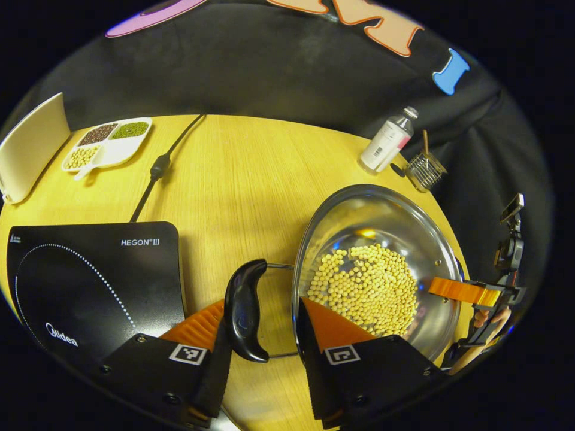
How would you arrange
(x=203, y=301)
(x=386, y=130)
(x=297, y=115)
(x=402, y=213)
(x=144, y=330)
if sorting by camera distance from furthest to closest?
(x=297, y=115), (x=386, y=130), (x=402, y=213), (x=203, y=301), (x=144, y=330)

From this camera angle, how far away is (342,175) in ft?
1.084

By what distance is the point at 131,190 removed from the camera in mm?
179

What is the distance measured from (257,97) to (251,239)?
326mm

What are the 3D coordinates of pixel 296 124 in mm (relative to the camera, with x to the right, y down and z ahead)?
(27, -245, 408)

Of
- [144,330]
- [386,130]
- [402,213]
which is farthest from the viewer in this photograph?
[386,130]

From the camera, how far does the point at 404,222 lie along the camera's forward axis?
0.219m

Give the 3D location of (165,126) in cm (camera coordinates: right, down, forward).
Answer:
(-22.6, -19.8, 27.3)

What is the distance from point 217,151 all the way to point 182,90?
7.13 inches

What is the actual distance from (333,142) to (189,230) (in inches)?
14.55

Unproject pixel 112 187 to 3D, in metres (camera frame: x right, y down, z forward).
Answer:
(-0.226, -0.043, 0.169)

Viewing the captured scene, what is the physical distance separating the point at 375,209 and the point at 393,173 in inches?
11.50

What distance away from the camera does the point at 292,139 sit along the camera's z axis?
356 mm

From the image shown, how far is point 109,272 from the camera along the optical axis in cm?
8.8

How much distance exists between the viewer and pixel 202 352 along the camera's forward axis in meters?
0.058

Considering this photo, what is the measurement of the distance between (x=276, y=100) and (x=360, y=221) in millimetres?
324

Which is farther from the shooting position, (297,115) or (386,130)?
(297,115)

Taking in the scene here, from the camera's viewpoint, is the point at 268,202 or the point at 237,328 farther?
the point at 268,202

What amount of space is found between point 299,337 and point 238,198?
0.606 ft

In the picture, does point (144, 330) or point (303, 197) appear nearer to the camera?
point (144, 330)

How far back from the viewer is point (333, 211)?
176 millimetres

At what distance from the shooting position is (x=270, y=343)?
141 millimetres

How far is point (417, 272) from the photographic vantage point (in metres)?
0.220
